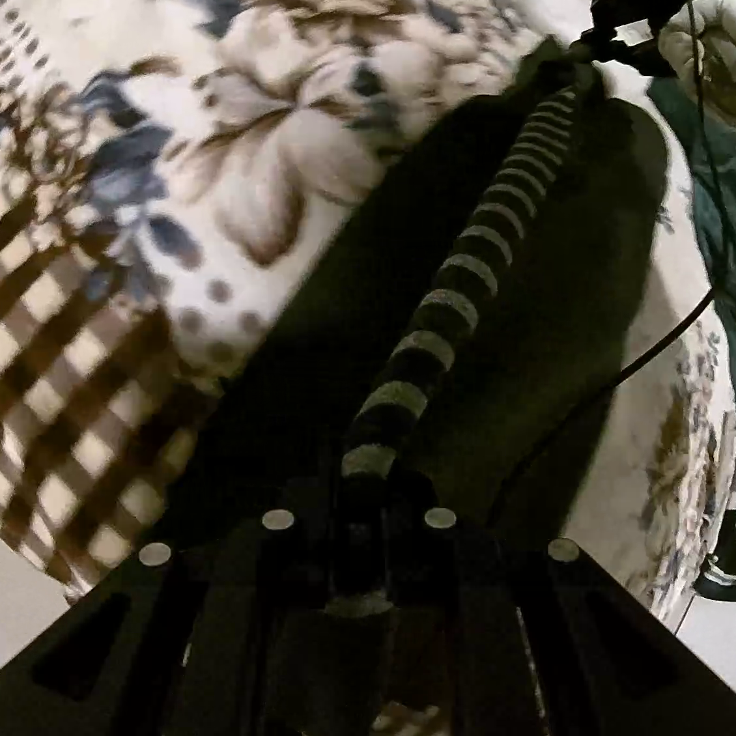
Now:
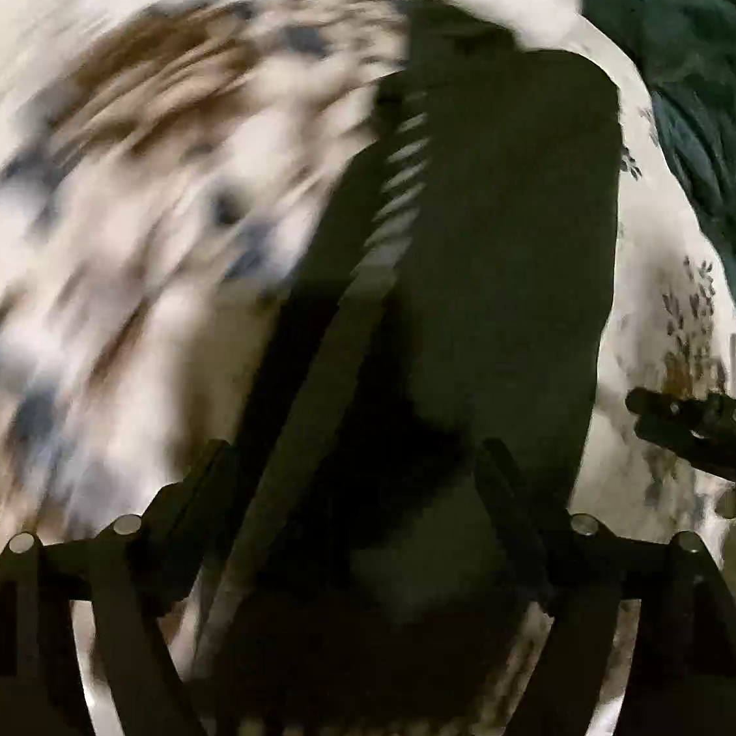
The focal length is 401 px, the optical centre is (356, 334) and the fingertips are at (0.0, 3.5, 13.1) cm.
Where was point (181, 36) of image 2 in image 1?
out of view
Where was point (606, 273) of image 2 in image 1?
[642, 286]
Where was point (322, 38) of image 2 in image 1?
[454, 20]
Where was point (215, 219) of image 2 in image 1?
[362, 87]
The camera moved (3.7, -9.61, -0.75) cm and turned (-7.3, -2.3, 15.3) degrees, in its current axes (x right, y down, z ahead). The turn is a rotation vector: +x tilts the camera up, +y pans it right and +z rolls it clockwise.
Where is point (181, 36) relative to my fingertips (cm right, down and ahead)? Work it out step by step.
Match in image 1: out of view, so can't triangulate
Depth by eye: about 17.4 cm
Right of the camera: about -10.6 cm
Down from the camera: about -18.0 cm
From the fingertips = (right, down, depth) - fingertips = (-10.6, -18.0, 17.4) - (0.0, 3.5, 13.1) = (-10.6, -21.5, 4.3) cm
Between the fingers? no
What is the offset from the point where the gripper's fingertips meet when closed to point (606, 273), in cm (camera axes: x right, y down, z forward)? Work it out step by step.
Match in image 1: (642, 286)
Lens distortion: too large to triangulate
Depth by eye: about 26.9 cm
Right of the camera: about 19.8 cm
Down from the camera: about -4.9 cm
From the fingertips = (right, down, depth) - fingertips = (19.8, -4.9, 26.9) - (0.0, 3.5, 13.1) = (19.8, -8.4, 13.8) cm
Between the fingers? no
